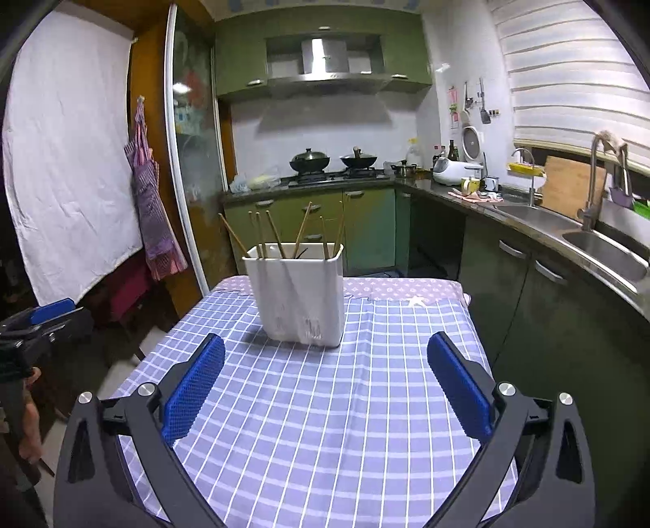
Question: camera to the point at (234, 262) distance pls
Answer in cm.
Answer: I'd say 191.9 centimeters.

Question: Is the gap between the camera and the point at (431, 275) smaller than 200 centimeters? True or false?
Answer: true

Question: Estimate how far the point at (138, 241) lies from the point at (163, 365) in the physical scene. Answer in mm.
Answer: The distance is about 1095 millimeters.

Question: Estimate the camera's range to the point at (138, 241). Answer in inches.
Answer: About 43.6 inches.

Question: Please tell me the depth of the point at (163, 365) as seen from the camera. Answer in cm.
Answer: The depth is 36.2 centimeters.

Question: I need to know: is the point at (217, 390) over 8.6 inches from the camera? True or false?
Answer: true

